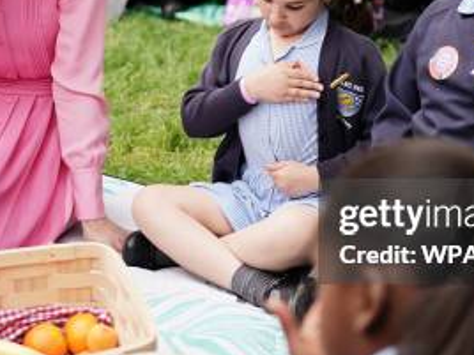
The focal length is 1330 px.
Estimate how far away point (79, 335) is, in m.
2.771
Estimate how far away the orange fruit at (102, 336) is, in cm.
272.5
